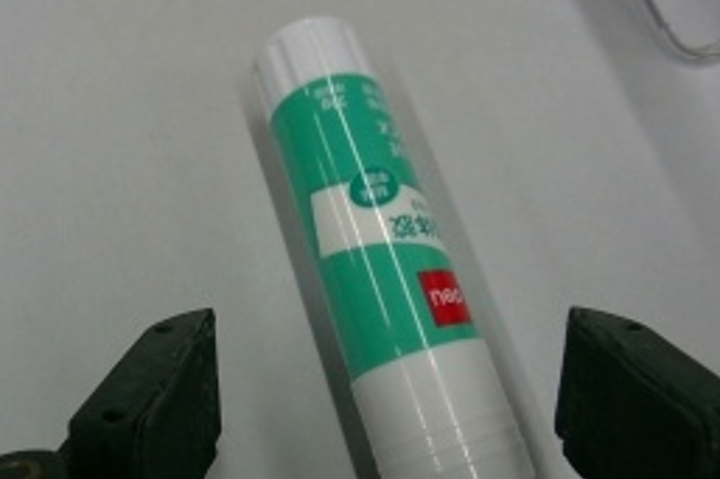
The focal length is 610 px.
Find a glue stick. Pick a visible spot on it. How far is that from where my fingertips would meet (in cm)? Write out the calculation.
Where the fingertips would meet: at (386, 346), depth ≈ 11.2 cm
Glue stick: at (382, 256), depth ≈ 10.6 cm
Forward = object depth - fingertip depth = 10.6 - 11.2 = -0.6 cm
Right of the fingertips ≈ -0.1 cm
Down from the fingertips ≈ -1.6 cm
Distance = √(forward² + right² + down²) = √((-0.6)² + (-0.1)² + (-1.6)²) = 1.7 cm
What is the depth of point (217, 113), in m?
0.14
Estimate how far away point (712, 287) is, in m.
0.13
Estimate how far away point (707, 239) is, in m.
0.14
